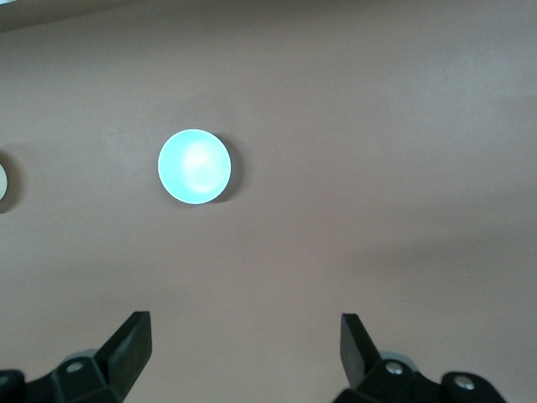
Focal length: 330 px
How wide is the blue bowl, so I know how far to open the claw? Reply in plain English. Just about 124 millimeters.
